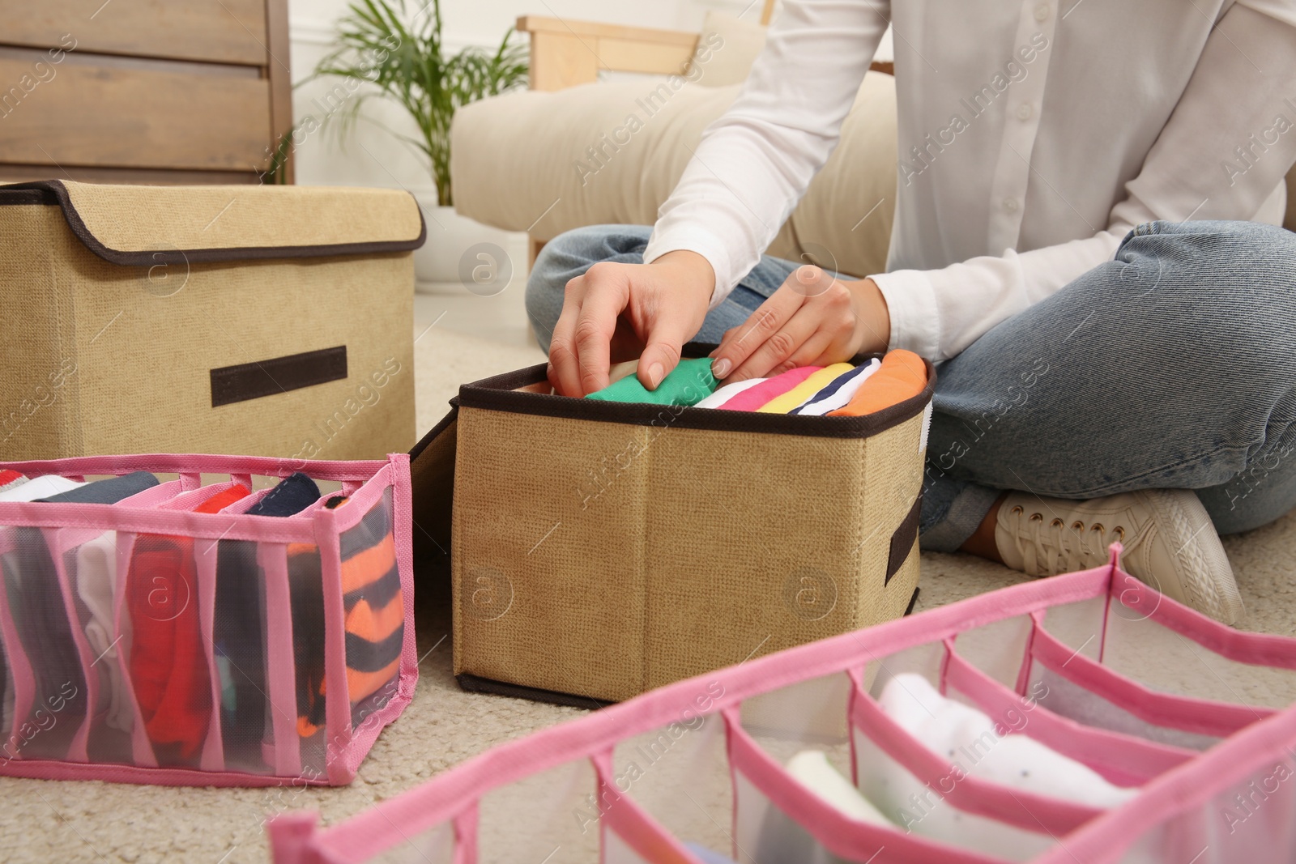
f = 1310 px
measured depth of the white sneaker located at (1142, 531) (centimeters) = 100
measured distance the burlap texture box located at (658, 533) to the white sneaker located at (1142, 531) (centimeters) = 43
